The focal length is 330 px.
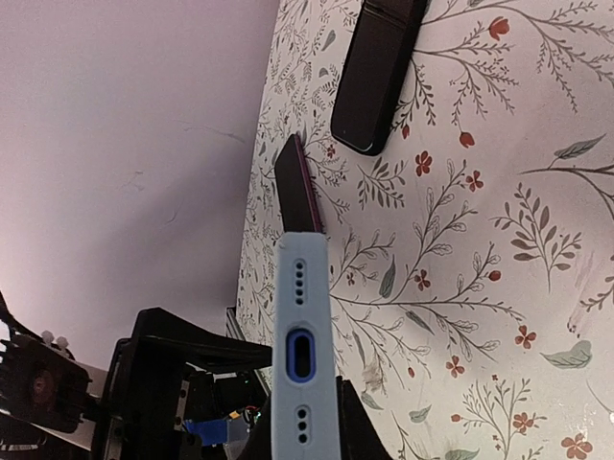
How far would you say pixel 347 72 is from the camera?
269 mm

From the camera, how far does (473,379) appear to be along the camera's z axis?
0.165 metres

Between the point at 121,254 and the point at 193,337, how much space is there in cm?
50.8

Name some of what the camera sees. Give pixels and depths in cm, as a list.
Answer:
- black slab (376, 72): 23.4 cm

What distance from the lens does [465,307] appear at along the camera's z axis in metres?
0.177

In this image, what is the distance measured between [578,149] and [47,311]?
81.9 centimetres

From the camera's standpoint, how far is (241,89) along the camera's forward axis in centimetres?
57.1

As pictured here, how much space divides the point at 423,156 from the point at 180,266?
0.559 m

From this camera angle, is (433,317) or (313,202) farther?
(313,202)

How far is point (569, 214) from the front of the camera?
0.396ft

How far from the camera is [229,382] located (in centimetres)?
50.7

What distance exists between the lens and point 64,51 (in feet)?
1.321

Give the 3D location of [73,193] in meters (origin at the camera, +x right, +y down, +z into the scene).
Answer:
(-0.431, -0.065, 0.492)

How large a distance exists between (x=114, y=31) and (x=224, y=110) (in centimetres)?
26.4

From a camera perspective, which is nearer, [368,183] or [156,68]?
[368,183]

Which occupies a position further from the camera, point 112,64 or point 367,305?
point 112,64

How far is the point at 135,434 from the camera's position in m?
0.144

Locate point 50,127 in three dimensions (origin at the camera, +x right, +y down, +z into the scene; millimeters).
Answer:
(-457, -178, 436)
